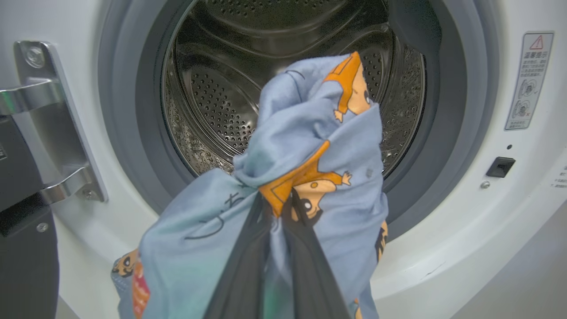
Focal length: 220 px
[request] Looking at this photo, what's the depth of point 404,187?
Options: 4.4 in | 9.3 in | 20.1 in | 2.0 in
[reply] 9.3 in
[request] Looking at this photo, what's the depth of point 89,132?
Options: 5.7 in | 8.2 in
[reply] 5.7 in
[request] Looking at this photo, what's the depth of point 157,56?
Options: 5.6 in | 3.0 in
[reply] 5.6 in
[request] Looking at this photo, what's the depth of point 54,150?
Options: 5.6 in | 3.3 in
[reply] 5.6 in
[request] Looking at this photo, what's the depth of point 450,273?
Options: 4.6 in | 9.5 in
[reply] 9.5 in
[request] Looking at this photo, what's the depth of point 478,75?
Options: 5.5 in | 3.0 in
[reply] 5.5 in
[request] How far back from the lens is point 52,248?
Options: 1.9 in | 3.4 in | 6.1 in
[reply] 6.1 in
